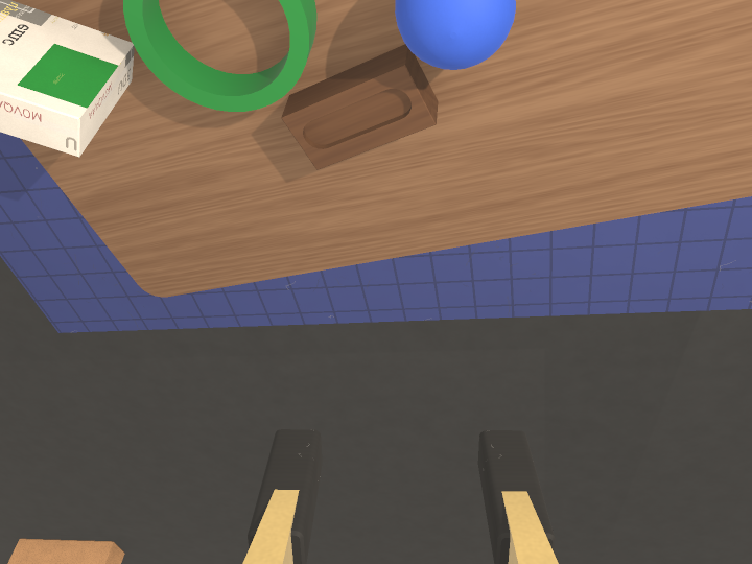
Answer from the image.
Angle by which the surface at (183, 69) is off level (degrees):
90 deg
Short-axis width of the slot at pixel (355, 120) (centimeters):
2 cm
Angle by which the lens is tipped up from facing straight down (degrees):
46 deg
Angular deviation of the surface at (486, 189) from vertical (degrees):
90 deg
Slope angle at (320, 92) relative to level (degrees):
90 deg
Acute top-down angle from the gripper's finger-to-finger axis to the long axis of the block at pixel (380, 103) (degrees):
26 deg
